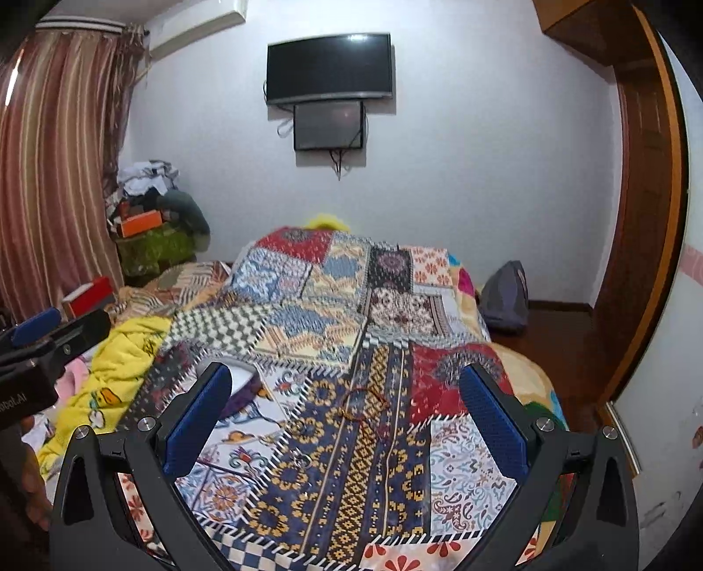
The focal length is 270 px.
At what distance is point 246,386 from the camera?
1.124 feet

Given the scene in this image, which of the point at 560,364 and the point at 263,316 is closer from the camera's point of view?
the point at 263,316

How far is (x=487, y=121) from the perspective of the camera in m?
1.19

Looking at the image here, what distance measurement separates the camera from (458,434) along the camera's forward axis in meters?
0.25

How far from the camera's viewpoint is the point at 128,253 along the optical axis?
4.569ft

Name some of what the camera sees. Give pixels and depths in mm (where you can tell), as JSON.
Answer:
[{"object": "bracelet", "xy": [365, 398]}, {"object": "box", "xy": [244, 387], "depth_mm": 337}, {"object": "small ring", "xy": [302, 460]}, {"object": "grey bag", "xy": [505, 299], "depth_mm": 1360}, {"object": "wooden door", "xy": [646, 220]}]

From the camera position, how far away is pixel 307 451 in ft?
0.94

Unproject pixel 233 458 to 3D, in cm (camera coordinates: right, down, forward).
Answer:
(-12.5, 19.2, 25.0)

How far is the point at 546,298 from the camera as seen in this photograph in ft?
5.24

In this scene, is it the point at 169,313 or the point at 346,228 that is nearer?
the point at 169,313

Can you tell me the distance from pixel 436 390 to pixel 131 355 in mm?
647

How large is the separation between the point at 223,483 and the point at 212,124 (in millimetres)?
1944

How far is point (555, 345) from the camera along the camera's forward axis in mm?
1292

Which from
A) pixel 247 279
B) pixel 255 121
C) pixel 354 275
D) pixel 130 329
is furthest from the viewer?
pixel 255 121

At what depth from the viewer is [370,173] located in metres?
1.47

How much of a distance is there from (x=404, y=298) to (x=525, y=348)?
1095 mm

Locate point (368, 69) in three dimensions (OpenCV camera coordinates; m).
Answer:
(0.146, -1.223, 1.125)

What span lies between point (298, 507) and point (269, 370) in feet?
0.77
